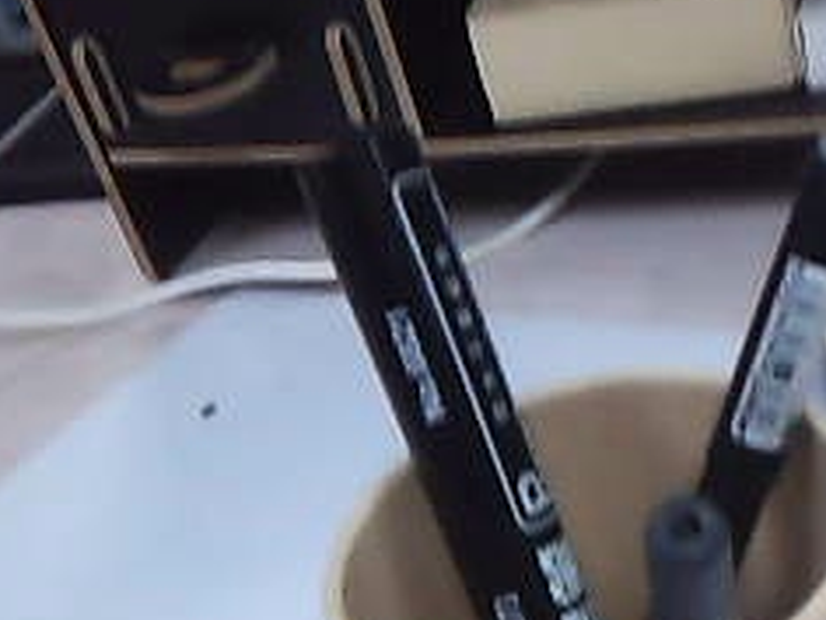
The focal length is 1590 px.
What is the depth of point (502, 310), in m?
0.46
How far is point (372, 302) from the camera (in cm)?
22.3
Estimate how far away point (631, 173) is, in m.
0.51
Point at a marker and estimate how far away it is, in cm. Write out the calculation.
Position in the image: (379, 208)
Endpoints: (409, 445), (511, 406)
Size in the image = √((511 − 409)² + (445 − 406)²) = 109 px
True size ≈ 1.5 cm
Depth = focal length × true size ÷ size in the image = 1590 × 1.5 ÷ 109 = 21.9 cm
